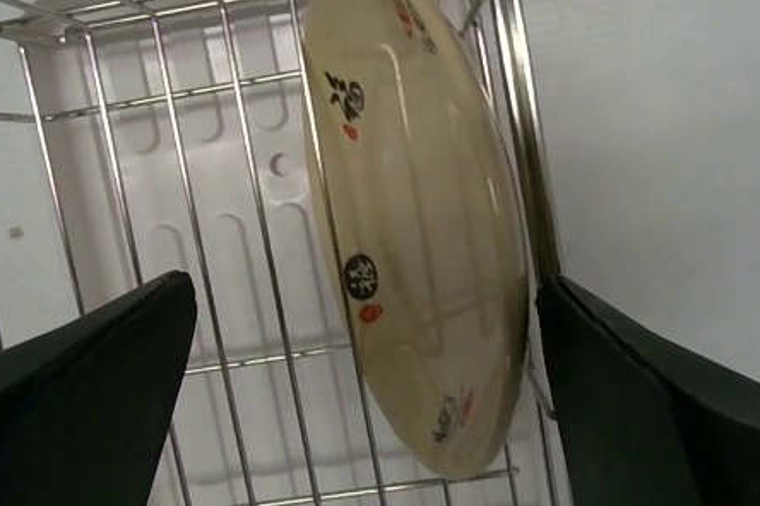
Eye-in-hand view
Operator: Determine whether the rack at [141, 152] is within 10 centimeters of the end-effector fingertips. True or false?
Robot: false
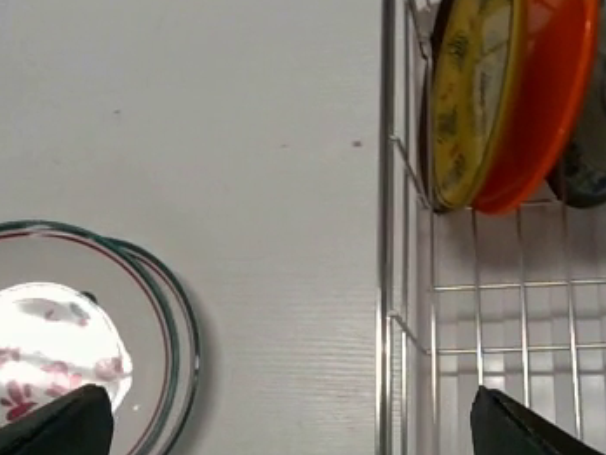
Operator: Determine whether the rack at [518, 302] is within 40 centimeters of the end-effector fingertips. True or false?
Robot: true
